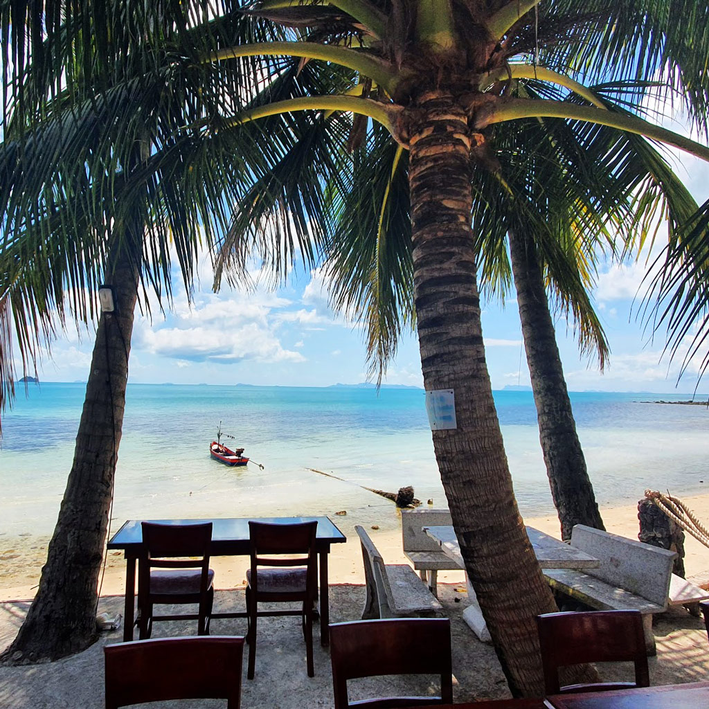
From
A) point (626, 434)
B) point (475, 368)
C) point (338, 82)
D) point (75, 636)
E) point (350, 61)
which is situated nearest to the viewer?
point (475, 368)

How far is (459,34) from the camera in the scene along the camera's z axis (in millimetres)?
2641

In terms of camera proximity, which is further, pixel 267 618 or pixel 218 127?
pixel 267 618

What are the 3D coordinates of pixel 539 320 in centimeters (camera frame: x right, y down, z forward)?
(188, -34, 508)

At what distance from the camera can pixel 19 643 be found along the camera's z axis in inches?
135

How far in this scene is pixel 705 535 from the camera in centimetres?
425

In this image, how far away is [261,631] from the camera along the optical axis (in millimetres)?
3844

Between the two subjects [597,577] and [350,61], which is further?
[597,577]

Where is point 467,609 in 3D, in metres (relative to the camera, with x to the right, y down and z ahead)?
(0.89, 2.03, 3.98)

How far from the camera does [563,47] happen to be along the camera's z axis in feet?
13.4

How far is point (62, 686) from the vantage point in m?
3.05

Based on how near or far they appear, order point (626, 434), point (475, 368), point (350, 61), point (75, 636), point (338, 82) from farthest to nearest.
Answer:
point (626, 434)
point (338, 82)
point (75, 636)
point (350, 61)
point (475, 368)

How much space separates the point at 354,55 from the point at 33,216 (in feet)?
7.15

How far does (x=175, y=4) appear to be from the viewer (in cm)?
242

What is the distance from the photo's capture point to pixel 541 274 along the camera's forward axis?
5246mm

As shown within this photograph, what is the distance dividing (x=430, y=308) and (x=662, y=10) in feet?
8.56

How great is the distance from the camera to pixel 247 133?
10.8ft

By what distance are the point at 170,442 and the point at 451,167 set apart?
113 ft

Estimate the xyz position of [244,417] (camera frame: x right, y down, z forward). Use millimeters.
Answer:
(-13650, 7831, 61906)

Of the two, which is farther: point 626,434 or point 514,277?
point 626,434

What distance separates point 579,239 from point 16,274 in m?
5.78

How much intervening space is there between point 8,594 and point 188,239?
475 centimetres

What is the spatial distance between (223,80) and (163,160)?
776 mm
